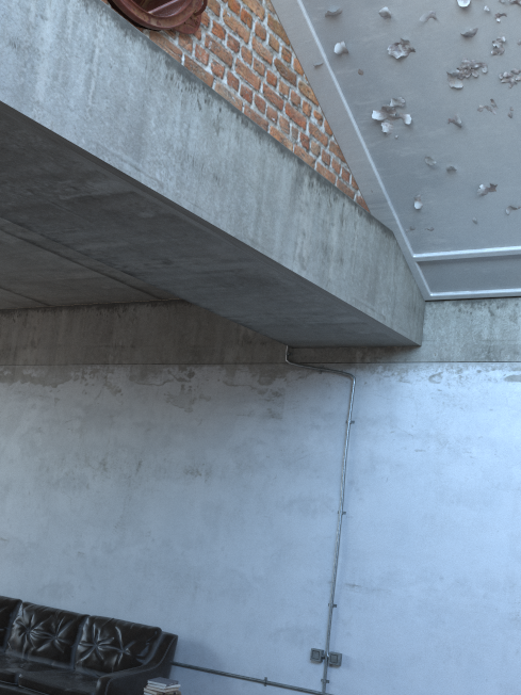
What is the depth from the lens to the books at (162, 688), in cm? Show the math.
Opposite edges: (145, 687), (179, 688)
Real size parallel to the image plane ≈ 25.2 cm
Size in pixels = √((179 − 145)² + (688 − 687)²) = 34 px
Focal length ≈ 940 px
Distance = focal length × real size / size in pixels = 940 × 25.2 / 34 = 696.7 cm
